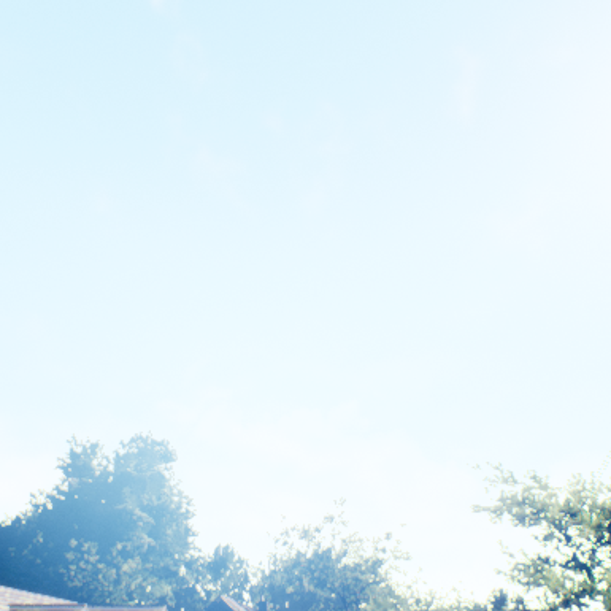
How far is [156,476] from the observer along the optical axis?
2898 inches

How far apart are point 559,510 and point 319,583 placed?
3506 centimetres

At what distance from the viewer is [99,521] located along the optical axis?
66.1 m

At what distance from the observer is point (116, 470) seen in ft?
222

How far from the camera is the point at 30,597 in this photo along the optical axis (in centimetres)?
2325

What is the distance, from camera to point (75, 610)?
65.5ft

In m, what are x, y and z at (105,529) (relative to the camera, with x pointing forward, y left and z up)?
(59.65, 26.22, -29.66)

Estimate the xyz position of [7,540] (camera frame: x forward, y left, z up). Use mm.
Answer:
(64619, 43492, -34558)

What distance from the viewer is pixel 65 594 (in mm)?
57920

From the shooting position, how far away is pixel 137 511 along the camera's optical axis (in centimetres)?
6371

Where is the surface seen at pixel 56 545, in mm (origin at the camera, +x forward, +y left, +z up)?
(57789, 32156, -31230)

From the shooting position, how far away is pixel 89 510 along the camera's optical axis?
67652mm

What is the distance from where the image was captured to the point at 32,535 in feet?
198
